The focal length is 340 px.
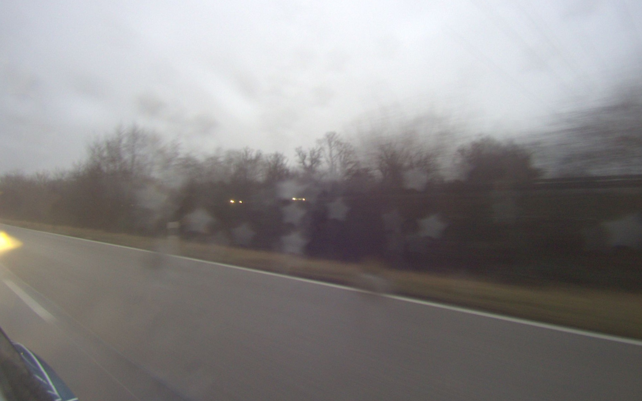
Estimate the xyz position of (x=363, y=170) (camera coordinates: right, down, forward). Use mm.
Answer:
(1794, -1252, 14741)

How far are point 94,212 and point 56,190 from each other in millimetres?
14669

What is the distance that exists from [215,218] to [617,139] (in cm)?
1571

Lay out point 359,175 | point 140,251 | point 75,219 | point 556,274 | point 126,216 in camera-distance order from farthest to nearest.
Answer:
1. point 75,219
2. point 126,216
3. point 359,175
4. point 140,251
5. point 556,274

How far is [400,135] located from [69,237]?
683 inches

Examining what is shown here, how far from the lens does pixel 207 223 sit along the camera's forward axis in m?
17.6

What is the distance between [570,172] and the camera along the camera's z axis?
9050mm

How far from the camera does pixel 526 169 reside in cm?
974

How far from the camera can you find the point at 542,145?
9.93 meters

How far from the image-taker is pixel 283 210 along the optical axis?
50.4 ft

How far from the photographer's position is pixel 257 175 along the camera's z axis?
17742 mm

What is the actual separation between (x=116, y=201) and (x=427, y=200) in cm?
2511

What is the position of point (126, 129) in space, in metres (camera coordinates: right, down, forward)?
(-17.73, -6.32, 30.79)

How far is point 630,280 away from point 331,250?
26.2 feet

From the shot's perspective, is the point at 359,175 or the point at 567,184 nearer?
the point at 567,184

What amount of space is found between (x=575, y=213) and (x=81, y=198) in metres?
35.4

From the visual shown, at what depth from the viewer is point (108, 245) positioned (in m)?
13.7

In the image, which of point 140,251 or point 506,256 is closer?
point 506,256

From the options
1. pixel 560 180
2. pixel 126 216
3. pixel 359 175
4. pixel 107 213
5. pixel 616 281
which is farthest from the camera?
pixel 107 213

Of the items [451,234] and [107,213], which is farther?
[107,213]

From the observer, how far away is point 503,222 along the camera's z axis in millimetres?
9381

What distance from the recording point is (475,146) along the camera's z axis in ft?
35.1

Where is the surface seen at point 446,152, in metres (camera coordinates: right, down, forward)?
(4.29, -1.62, 11.84)
